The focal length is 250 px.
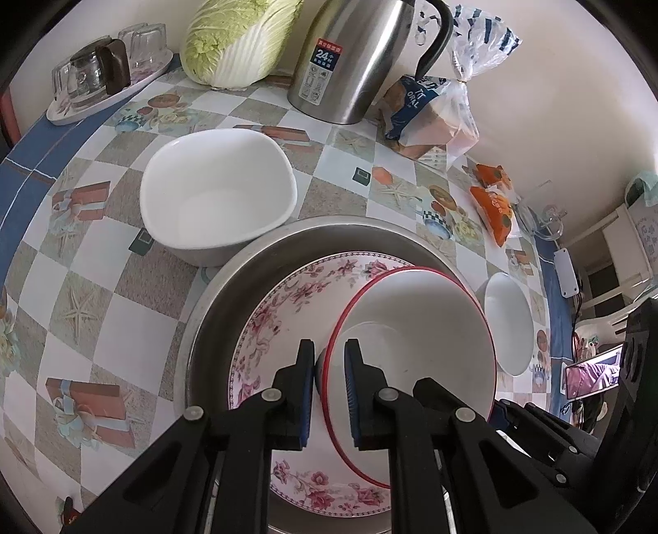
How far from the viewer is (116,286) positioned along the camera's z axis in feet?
0.511

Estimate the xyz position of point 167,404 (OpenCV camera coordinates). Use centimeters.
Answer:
(-12.0, 9.1, 14.4)

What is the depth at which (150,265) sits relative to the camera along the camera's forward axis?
0.173 meters

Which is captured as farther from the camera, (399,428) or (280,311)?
(280,311)

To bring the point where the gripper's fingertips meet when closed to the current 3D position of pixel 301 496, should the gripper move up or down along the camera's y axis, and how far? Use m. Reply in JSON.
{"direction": "down", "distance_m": 0.091}

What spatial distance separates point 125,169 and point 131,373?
21.0 cm

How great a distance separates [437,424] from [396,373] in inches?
3.97

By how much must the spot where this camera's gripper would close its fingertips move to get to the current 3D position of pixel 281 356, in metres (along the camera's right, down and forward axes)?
(-0.030, 0.012, 0.024)

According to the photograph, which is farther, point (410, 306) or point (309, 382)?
point (410, 306)

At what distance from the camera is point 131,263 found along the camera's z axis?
0.166 metres

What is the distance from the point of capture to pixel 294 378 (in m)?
0.091

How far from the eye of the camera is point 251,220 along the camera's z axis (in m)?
0.213

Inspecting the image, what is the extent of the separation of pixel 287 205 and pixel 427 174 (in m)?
0.275

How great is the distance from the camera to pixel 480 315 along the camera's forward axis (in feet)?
0.453

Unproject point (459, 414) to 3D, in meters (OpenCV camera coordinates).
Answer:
(0.044, 0.044, 0.068)

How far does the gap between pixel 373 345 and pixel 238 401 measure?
3.83 inches

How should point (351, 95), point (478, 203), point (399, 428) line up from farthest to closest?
point (478, 203) → point (351, 95) → point (399, 428)

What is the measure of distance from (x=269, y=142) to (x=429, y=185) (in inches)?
9.74

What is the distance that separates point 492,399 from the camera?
0.389ft

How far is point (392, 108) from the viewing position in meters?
0.304

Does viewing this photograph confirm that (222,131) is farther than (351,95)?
No

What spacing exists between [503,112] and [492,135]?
0.063m

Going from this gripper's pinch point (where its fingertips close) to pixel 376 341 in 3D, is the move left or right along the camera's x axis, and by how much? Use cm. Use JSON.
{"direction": "right", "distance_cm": 3.5}

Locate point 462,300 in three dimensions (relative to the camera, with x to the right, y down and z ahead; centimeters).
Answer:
(8.4, 1.2, 14.2)

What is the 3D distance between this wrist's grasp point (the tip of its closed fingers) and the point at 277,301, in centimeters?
4.1

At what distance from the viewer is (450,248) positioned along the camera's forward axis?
296mm

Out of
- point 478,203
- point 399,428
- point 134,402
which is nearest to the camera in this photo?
point 399,428
